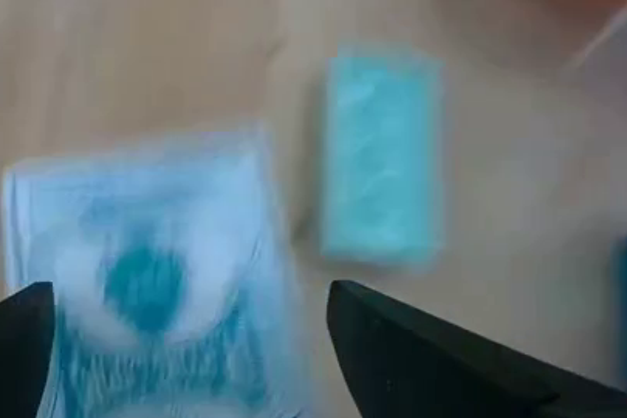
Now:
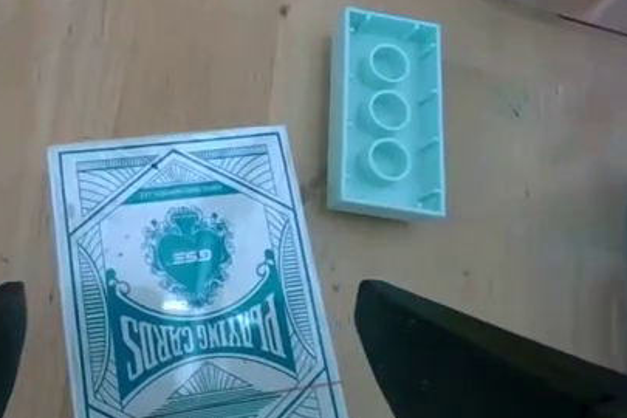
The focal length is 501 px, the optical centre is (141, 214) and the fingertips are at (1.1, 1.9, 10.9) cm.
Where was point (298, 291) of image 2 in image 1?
[269, 322]
